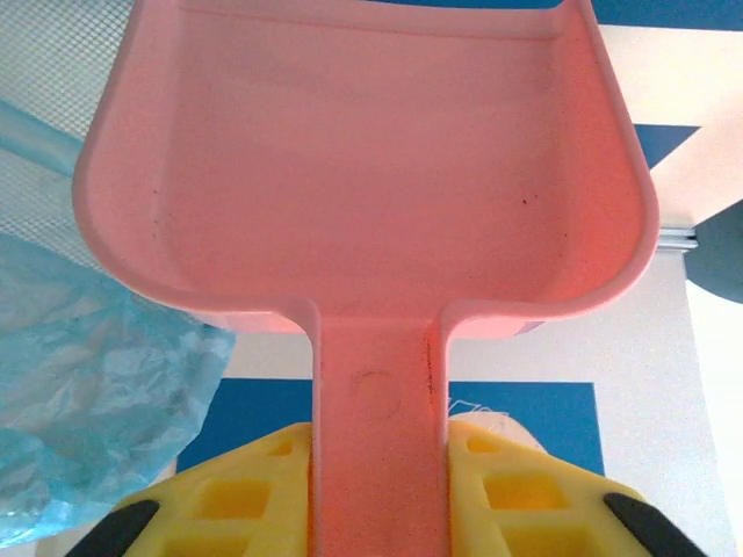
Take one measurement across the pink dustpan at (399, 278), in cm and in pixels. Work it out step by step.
Actual size ≈ 11.0 cm
Edge pixels: (118, 278), (636, 278)
Size in the image = 636 − 118 = 518 px
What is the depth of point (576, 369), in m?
0.716
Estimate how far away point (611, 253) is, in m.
0.117
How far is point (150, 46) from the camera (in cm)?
13.0
